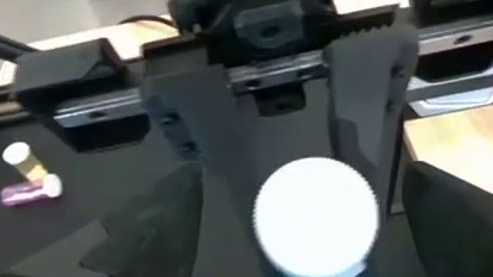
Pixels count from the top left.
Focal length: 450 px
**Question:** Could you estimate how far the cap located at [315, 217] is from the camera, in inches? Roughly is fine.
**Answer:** Close to 4 in.

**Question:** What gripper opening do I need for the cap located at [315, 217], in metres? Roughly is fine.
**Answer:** I'd say 0.03 m.

